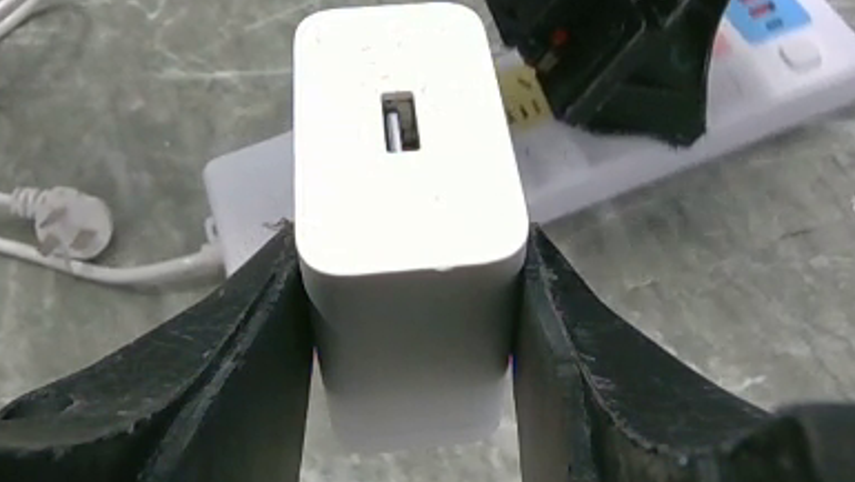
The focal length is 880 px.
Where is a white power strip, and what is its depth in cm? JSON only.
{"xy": [791, 65], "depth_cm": 39.3}
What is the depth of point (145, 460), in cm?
6.5
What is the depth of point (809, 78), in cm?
39.0
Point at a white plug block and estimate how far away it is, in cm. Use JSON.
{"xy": [411, 209], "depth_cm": 11.9}
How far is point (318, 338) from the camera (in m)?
0.129
